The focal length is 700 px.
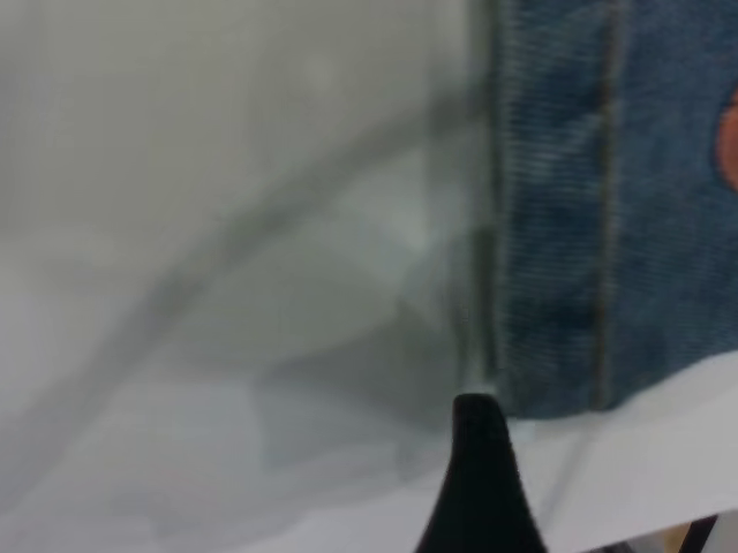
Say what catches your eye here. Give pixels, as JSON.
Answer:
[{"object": "leg", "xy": [612, 207]}]

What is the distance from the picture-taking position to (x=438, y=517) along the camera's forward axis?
8.9 centimetres

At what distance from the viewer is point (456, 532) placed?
0.279ft
